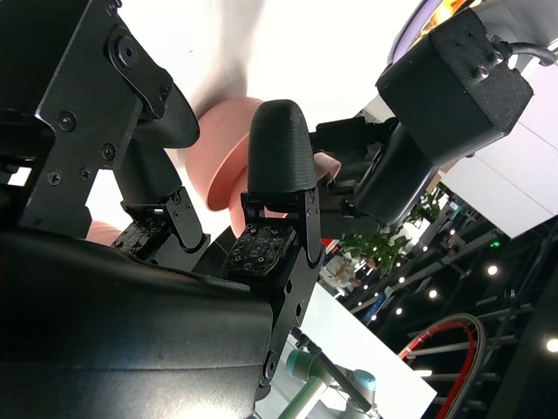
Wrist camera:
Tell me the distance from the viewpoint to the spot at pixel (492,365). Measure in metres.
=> It's 3.907 metres away.
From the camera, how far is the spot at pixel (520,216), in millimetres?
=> 2517 millimetres from the camera.
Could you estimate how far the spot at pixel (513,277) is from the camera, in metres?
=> That's 4.526 metres.
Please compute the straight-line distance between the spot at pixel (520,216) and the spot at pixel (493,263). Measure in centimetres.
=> Best guess: 286.3 centimetres.
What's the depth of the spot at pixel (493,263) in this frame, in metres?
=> Around 4.961 metres.
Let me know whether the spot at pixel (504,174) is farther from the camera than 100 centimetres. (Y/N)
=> Y.
